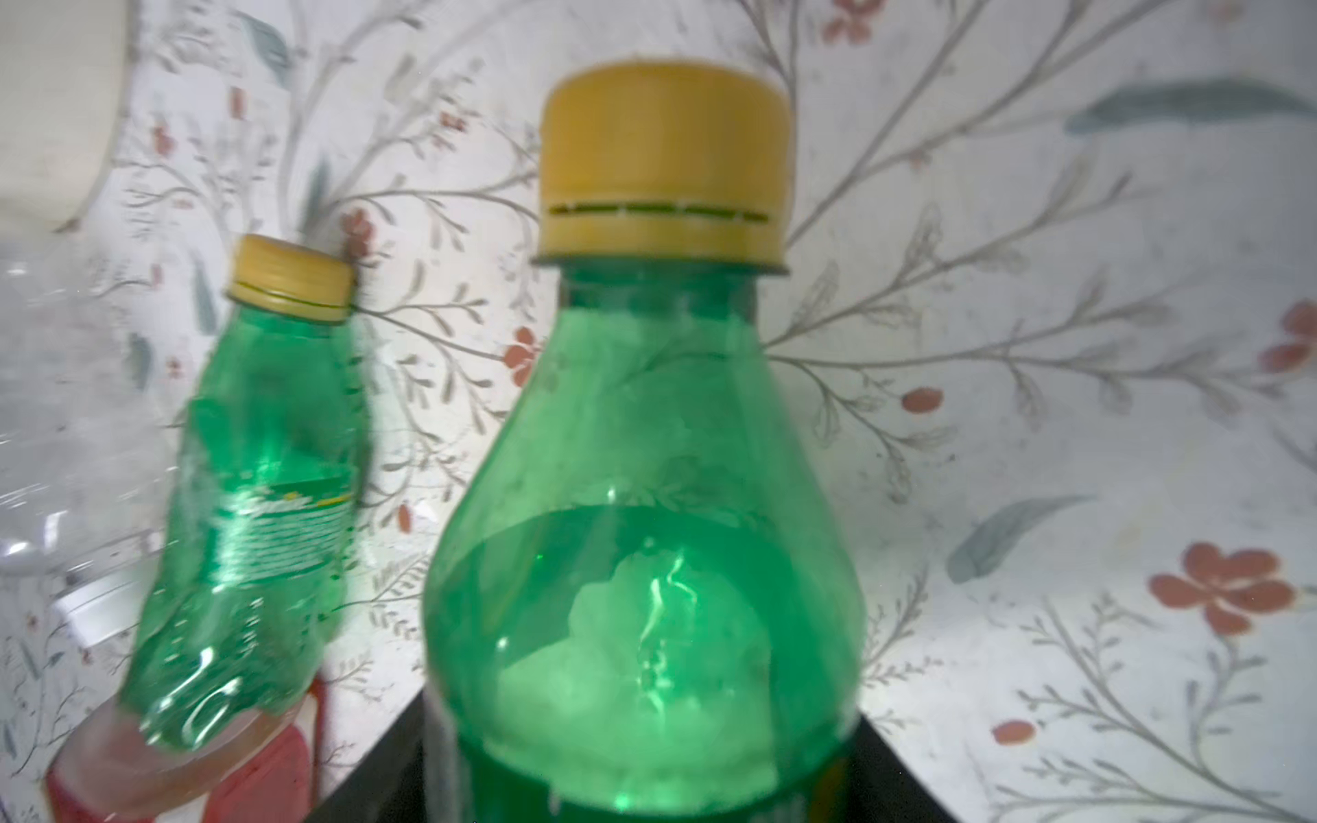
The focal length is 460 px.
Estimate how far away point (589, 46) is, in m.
0.118
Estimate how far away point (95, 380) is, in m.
0.227
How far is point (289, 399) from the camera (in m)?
0.144
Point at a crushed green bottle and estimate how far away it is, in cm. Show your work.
Pixel: (235, 629)
Edge pixels: (209, 741), (323, 255)
Span in the image = √((323 - 209)² + (741 - 255)²) = 499 px
Real span ≈ 15.8 cm
Distance = focal length · real span / span in the image = 460 · 15.8 / 499 = 14.6 cm
